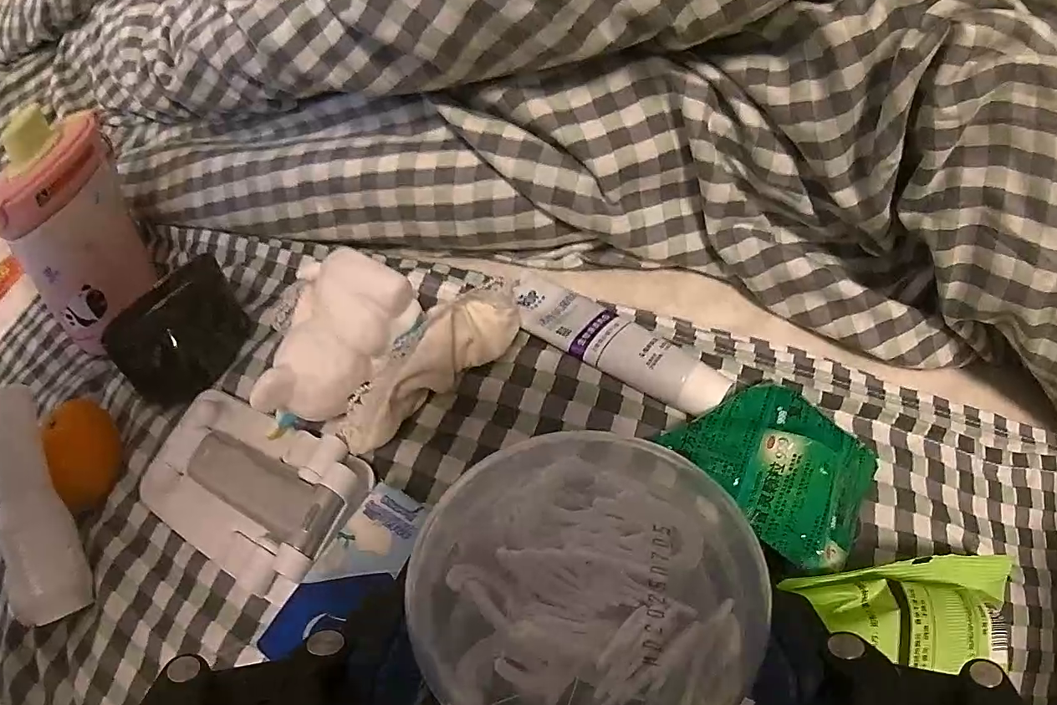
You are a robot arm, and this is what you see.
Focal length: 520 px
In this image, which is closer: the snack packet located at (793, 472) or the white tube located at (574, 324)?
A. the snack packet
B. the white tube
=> A
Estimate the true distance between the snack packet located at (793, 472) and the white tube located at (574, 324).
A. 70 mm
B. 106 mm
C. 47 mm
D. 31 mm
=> B
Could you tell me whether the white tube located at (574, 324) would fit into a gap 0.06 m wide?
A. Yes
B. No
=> A
